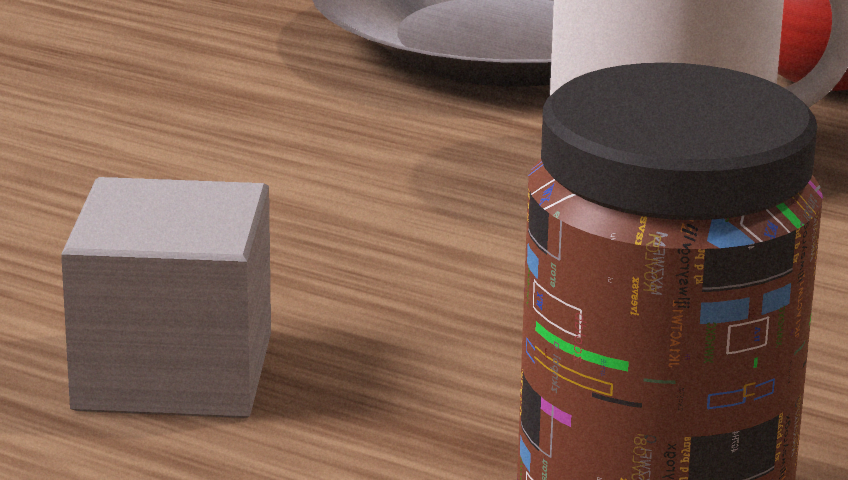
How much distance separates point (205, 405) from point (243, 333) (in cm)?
2.6

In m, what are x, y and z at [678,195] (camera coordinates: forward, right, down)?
(0.525, 0.057, -0.010)

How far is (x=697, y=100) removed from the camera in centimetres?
55.5

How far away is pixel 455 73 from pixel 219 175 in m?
0.118

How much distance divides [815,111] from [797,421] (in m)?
0.312

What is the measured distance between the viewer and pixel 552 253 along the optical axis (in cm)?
54.6

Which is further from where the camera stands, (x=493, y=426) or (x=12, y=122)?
(x=12, y=122)

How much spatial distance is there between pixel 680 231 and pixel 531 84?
35.7 centimetres

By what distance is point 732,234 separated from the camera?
530 millimetres

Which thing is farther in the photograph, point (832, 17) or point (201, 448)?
point (832, 17)

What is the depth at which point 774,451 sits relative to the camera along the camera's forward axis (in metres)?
0.562

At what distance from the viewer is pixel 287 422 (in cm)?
64.9

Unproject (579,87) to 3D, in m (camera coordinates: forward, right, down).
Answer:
(0.562, 0.037, -0.037)

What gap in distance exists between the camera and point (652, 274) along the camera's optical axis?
0.531m

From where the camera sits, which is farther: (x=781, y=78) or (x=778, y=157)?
(x=781, y=78)

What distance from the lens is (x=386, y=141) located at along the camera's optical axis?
32.73 inches

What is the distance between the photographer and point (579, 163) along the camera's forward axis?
53.4 cm
